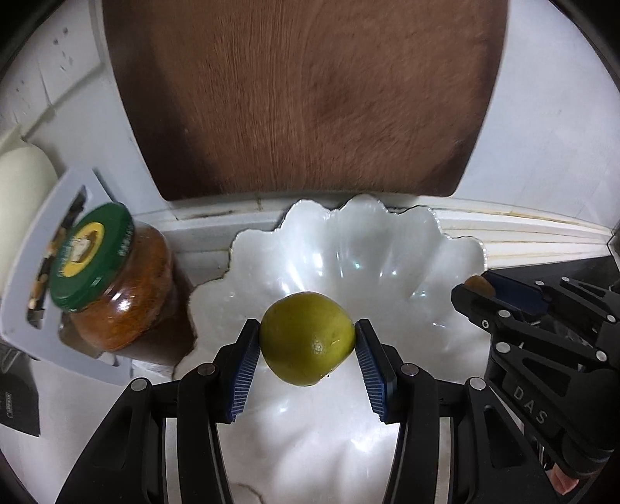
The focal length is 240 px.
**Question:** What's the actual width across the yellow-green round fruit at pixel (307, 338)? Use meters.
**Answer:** 0.043 m

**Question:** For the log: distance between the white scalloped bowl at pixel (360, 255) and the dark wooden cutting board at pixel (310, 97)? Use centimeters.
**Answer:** 15.8 cm

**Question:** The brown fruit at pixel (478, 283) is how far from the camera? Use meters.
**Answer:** 0.126 m

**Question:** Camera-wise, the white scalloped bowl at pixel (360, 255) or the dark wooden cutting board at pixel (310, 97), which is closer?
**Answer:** the dark wooden cutting board

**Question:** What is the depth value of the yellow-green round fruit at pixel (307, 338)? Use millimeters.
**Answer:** 95 mm

